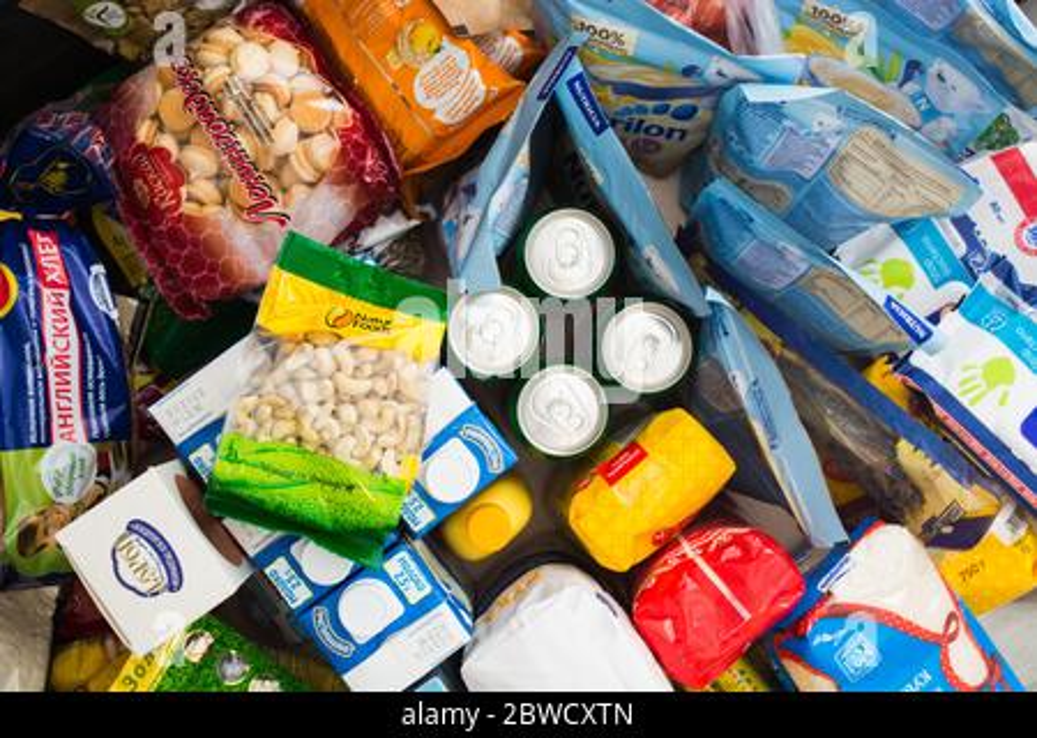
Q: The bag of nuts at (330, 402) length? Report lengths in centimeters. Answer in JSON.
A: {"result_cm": 18.1}
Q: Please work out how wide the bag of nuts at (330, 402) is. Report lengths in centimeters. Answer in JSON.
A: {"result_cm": 11.5}
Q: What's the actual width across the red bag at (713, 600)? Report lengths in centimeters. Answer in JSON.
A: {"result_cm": 11.2}
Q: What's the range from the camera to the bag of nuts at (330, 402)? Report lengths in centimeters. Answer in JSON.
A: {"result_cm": 97.2}
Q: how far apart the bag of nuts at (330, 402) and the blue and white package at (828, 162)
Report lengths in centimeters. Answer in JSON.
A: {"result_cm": 38.9}
